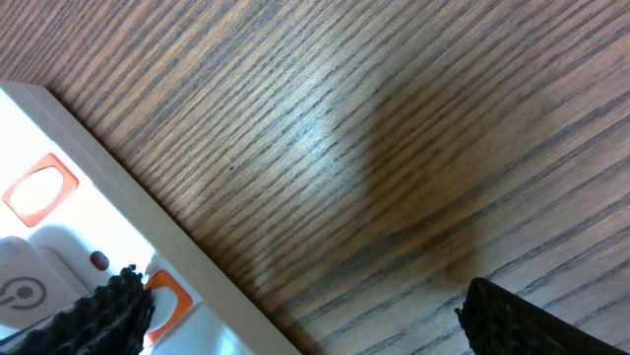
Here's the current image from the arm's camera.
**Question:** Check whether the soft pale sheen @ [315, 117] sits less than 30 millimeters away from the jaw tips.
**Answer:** No

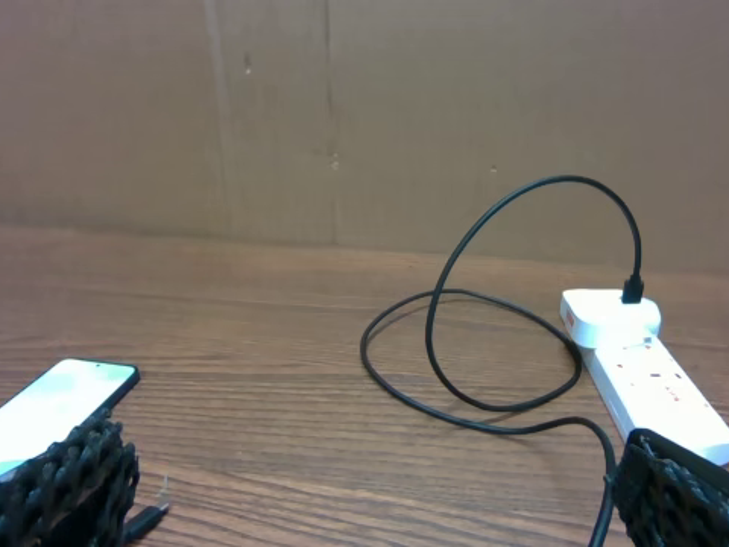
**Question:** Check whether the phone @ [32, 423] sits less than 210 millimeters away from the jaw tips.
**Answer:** No

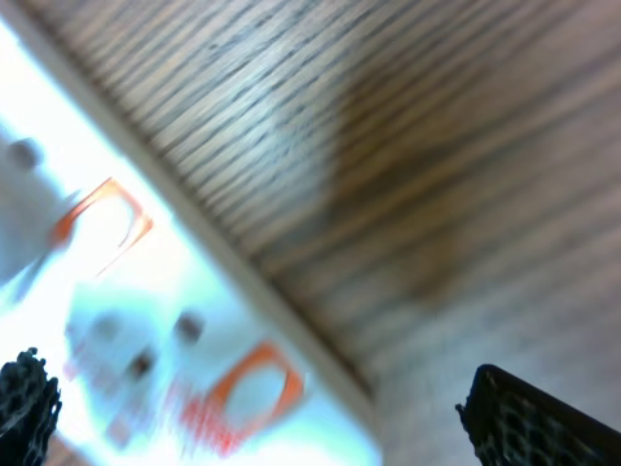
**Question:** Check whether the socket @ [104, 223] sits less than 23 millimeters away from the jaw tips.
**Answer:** No

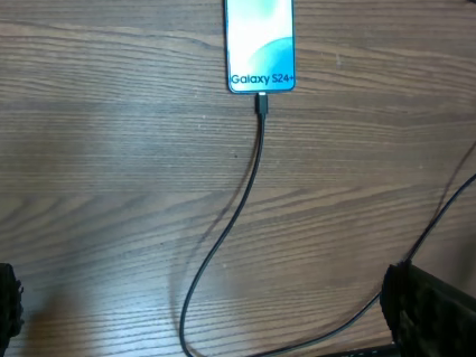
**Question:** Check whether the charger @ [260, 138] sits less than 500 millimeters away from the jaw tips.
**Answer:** Yes

